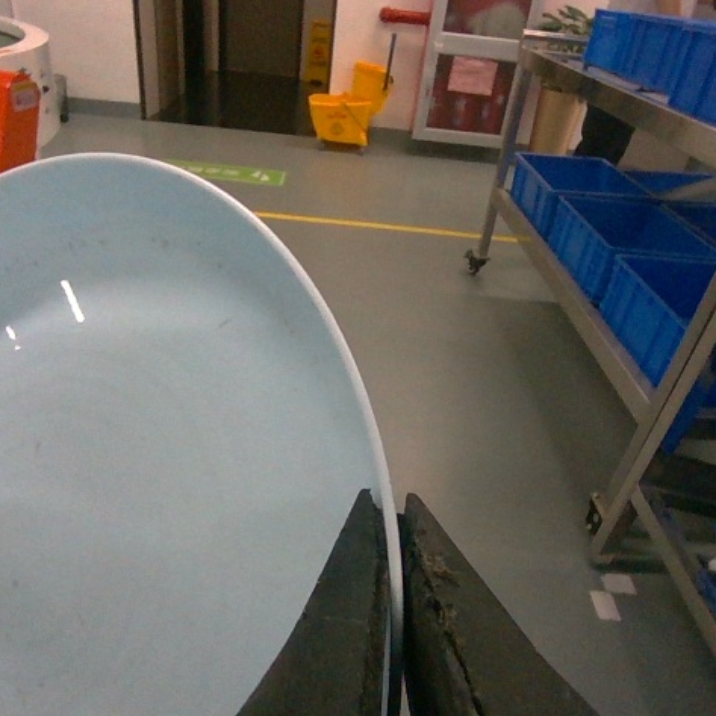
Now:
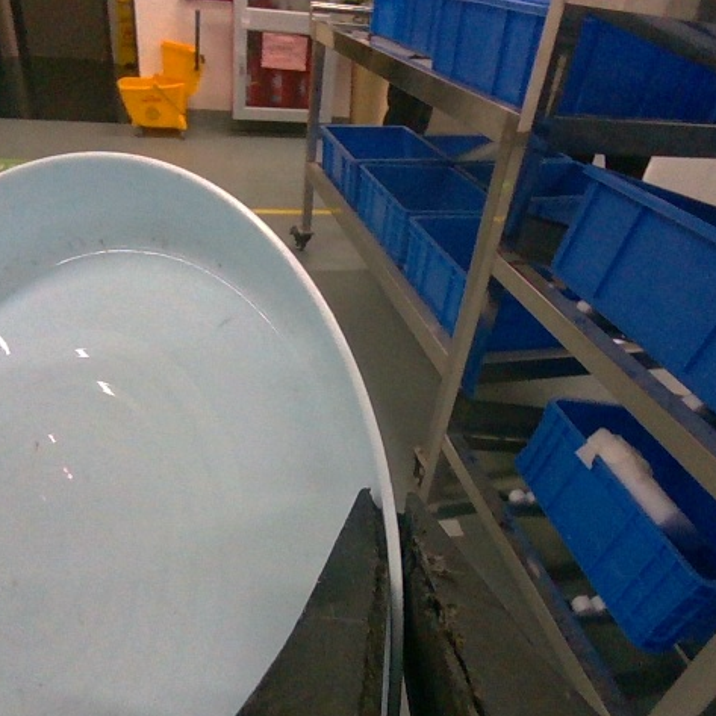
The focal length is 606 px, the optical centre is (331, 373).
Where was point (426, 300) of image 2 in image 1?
[624, 342]
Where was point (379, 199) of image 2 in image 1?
[578, 232]
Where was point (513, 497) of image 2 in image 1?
[714, 565]
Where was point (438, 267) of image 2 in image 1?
[645, 309]
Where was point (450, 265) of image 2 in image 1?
[662, 309]
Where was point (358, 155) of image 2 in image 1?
[556, 185]
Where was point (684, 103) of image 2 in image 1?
out of view
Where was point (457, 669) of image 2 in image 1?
on the gripper
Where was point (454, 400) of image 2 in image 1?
[655, 451]
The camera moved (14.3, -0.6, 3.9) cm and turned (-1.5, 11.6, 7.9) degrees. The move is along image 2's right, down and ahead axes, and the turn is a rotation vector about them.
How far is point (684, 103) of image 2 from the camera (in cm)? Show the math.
Same point in image 1: out of view, so can't triangulate
Estimated depth ≈ 110.6 cm
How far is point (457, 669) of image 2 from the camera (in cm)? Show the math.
Same point in image 1: it moves with the camera, so can't triangulate
Estimated depth ≈ 6.5 cm
